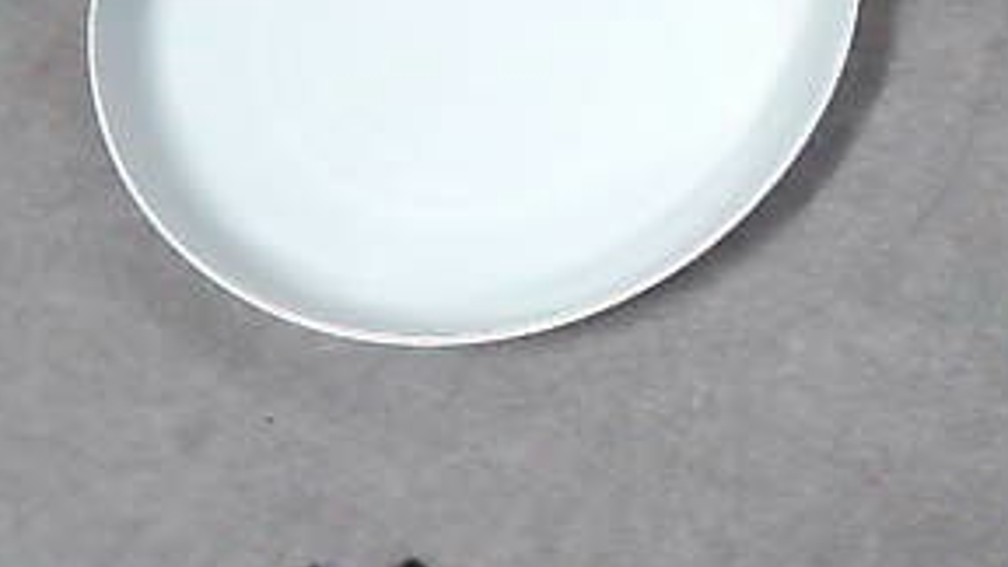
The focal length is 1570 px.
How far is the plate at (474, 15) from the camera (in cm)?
38.1
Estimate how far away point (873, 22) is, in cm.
36.3
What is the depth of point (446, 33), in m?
0.386
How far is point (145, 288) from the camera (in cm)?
38.5
